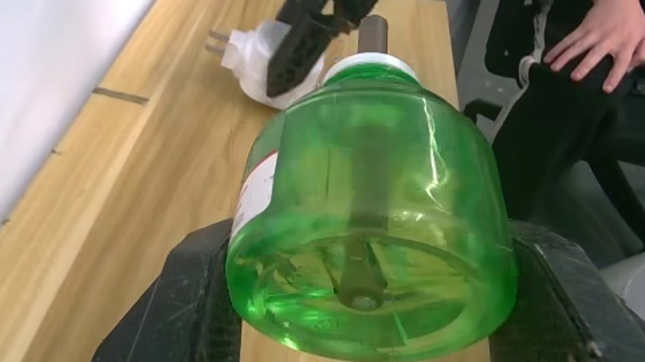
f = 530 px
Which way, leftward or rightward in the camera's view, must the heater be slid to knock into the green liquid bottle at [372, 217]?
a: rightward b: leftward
a
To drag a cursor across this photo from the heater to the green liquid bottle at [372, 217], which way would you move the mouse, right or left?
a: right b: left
a
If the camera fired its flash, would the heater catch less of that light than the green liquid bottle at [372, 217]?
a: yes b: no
a
